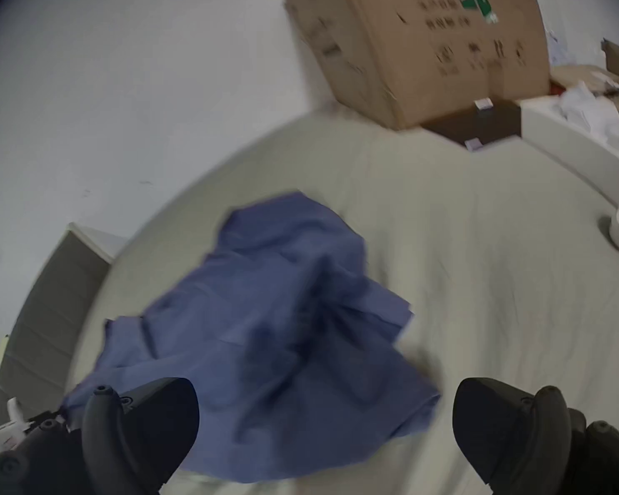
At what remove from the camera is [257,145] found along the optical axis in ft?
2.445

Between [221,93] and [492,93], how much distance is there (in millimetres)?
938

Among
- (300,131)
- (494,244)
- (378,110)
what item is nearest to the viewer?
(494,244)

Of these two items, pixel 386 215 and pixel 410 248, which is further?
pixel 386 215

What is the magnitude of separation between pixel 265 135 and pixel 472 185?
2.425 ft

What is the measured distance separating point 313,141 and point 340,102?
0.308 meters

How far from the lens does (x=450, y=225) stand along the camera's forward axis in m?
0.211

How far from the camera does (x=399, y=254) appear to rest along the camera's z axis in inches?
8.47

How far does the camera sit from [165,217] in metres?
0.722

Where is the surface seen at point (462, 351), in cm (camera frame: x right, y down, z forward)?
(10.9, 7.2, 13.4)

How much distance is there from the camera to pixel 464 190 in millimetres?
233

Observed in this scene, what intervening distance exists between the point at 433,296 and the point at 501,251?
3.19 inches

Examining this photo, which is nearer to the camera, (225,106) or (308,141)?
(308,141)

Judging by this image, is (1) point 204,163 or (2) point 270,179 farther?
(1) point 204,163

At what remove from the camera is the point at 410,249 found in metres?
0.213

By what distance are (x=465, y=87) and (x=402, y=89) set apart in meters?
0.165

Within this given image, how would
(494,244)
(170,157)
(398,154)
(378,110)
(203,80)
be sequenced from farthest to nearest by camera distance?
(170,157) → (203,80) → (378,110) → (398,154) → (494,244)

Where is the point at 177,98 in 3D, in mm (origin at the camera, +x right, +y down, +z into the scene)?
(-555, -635, 774)

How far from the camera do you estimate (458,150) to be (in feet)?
0.949

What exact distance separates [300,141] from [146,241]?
1.921 feet

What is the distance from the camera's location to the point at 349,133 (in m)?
0.480

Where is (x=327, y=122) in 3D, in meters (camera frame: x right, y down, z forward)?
(0.045, -0.350, 0.603)

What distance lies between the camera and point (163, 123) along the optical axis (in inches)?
32.42
